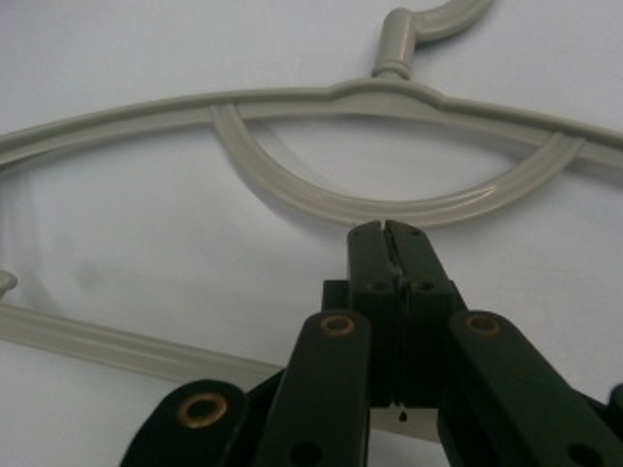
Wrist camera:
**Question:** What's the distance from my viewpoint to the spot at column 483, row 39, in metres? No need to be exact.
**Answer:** 0.15

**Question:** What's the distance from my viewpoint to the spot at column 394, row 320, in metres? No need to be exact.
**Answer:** 0.08

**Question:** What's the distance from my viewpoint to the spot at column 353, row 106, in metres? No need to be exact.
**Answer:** 0.15

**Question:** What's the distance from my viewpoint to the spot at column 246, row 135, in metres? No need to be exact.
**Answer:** 0.15

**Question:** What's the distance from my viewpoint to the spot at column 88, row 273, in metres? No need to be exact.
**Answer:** 0.17

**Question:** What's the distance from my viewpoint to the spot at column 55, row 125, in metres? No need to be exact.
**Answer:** 0.17

